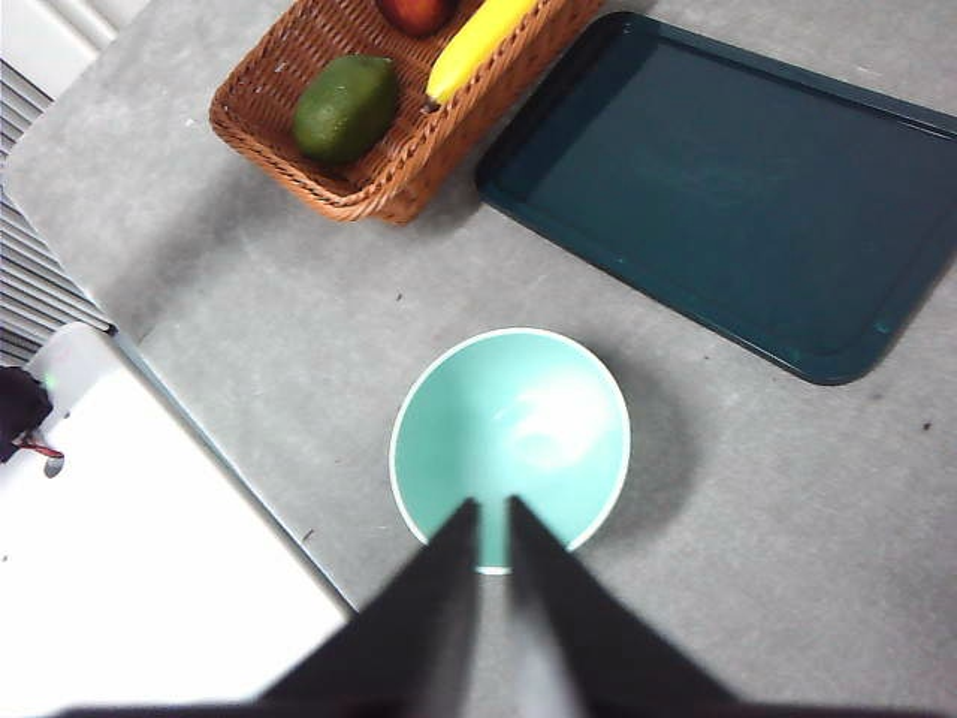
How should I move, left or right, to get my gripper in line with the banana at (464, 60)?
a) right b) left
b) left
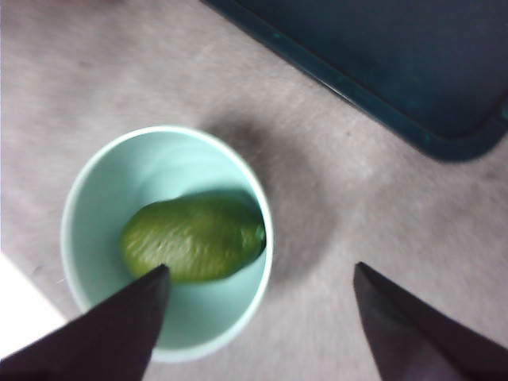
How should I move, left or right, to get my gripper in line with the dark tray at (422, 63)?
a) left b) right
b) right
